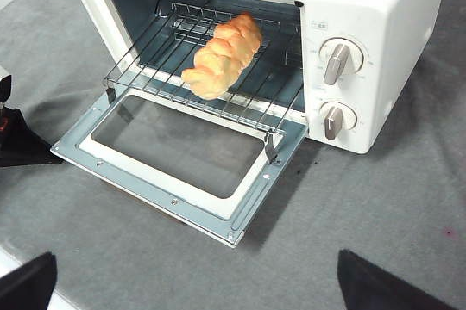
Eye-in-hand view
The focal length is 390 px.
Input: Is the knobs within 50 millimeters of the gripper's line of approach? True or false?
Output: false
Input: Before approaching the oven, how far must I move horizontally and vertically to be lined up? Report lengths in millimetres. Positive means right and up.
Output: [139, 55]
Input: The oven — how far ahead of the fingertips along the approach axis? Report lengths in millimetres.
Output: 208
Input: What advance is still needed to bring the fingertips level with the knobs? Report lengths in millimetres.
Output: 222
